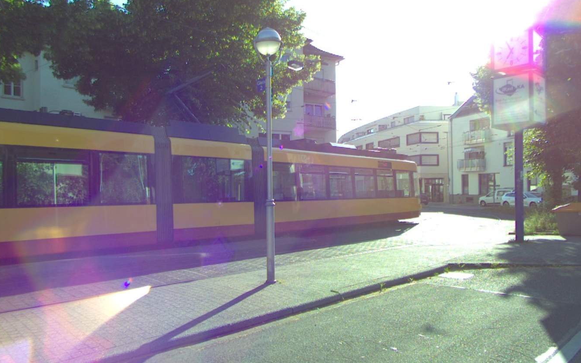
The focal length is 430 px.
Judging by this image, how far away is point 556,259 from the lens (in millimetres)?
9277

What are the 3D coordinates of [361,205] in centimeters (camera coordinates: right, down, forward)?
(281, 94, 1796)

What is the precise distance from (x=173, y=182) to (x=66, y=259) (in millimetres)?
3354

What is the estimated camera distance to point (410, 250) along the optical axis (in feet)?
33.7

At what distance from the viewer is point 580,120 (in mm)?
20420

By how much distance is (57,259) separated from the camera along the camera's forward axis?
8.57 meters

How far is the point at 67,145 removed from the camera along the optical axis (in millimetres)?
9138

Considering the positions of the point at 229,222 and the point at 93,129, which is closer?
the point at 93,129

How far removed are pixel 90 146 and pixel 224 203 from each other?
4.19m

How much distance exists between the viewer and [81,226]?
924cm

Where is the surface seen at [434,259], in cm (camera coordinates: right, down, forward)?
(281, 148, 899)

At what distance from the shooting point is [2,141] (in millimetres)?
8148

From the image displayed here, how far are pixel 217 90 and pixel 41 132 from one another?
8684mm

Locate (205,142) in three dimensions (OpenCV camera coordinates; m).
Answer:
(-2.41, -1.06, 12.01)

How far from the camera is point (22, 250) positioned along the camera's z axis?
830 cm

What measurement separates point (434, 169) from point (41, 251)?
58.9 m

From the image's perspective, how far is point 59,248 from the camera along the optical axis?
349 inches

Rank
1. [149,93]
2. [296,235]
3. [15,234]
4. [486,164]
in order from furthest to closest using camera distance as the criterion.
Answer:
[486,164] > [149,93] > [296,235] > [15,234]

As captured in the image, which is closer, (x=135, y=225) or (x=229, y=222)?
(x=135, y=225)

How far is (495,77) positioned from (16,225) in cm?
1233

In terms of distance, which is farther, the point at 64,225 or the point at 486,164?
the point at 486,164

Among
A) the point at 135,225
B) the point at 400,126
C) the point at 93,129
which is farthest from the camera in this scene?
the point at 400,126

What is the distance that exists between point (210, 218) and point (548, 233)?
10475mm
